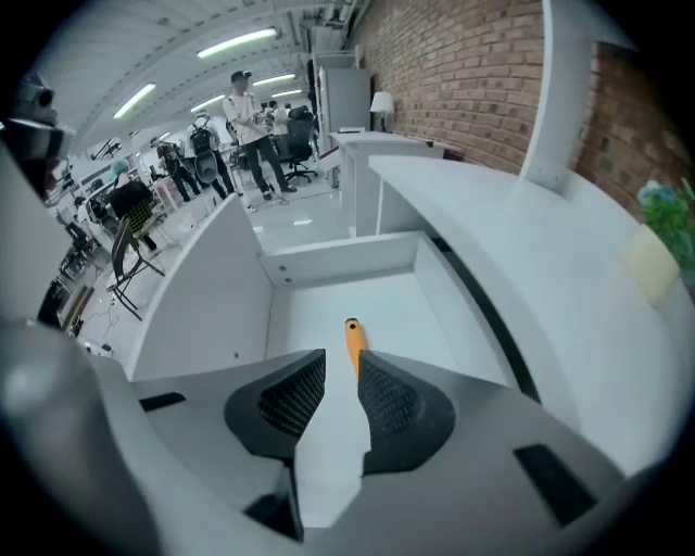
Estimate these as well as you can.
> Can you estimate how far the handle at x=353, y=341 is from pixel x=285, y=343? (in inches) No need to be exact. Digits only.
4
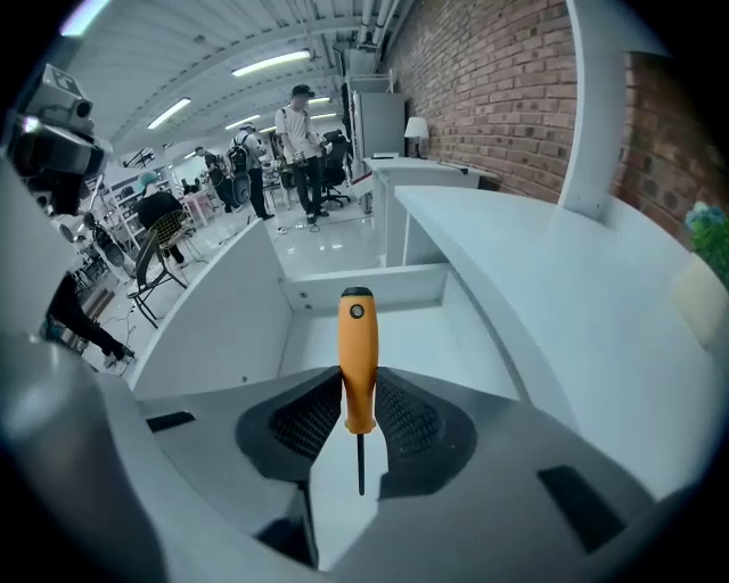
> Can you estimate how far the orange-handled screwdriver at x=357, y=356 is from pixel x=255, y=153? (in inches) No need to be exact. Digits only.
117
